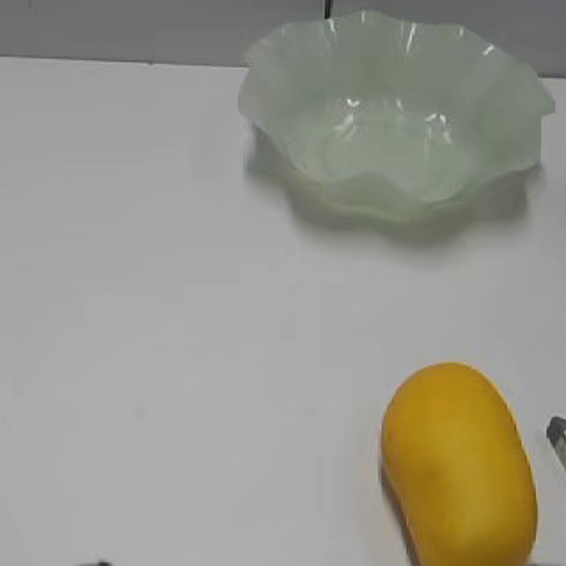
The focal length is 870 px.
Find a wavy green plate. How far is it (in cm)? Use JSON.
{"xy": [394, 110], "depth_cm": 64.5}
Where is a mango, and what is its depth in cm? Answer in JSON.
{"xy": [456, 476], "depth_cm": 37.5}
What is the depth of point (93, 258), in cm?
52.3
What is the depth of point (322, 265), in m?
0.54
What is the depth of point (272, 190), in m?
0.58
